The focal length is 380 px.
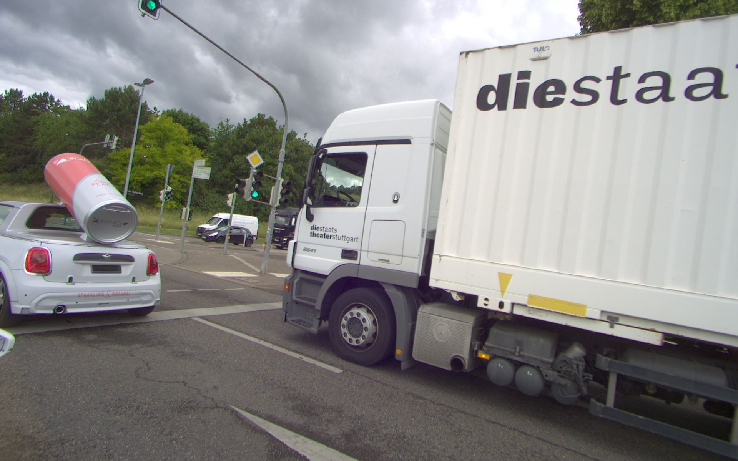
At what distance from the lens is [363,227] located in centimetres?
478

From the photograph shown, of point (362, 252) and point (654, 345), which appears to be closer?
point (654, 345)

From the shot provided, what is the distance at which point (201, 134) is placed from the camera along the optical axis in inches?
2503

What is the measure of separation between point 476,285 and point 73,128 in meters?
62.6

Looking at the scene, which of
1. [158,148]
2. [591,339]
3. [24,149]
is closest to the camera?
[591,339]

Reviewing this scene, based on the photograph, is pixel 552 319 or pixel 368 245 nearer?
pixel 552 319

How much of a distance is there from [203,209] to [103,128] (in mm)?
17644

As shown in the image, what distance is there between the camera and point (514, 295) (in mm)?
3799

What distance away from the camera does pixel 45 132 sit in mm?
48909

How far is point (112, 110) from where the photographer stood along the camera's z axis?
156 ft

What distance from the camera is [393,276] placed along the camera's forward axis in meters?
4.51

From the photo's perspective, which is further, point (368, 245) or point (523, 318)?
point (368, 245)

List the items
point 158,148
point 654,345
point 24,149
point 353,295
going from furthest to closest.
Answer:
point 24,149
point 158,148
point 353,295
point 654,345

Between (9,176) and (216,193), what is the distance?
2705 centimetres

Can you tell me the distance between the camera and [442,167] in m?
4.33

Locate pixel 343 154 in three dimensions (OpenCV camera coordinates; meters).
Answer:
(-0.36, -1.11, 5.06)

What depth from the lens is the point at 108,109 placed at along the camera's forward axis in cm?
4792

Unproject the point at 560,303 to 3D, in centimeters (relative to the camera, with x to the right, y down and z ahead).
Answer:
(179, 57, 359)

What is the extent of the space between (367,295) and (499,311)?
2.08 m

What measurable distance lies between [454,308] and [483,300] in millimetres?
505

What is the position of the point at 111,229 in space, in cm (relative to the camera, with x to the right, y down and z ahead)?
(-306, -13, 447)

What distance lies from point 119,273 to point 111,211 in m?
0.77

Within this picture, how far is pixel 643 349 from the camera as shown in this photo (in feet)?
12.6
